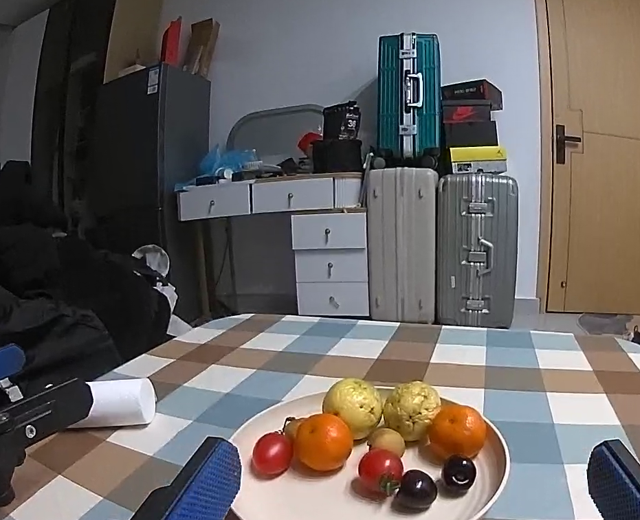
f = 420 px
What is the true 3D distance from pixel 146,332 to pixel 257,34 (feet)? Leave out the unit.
7.1

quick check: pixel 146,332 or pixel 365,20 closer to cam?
pixel 146,332

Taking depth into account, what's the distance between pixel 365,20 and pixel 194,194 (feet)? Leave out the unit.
4.4

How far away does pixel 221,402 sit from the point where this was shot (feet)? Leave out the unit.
1.4

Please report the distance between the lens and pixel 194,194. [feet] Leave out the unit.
7.1

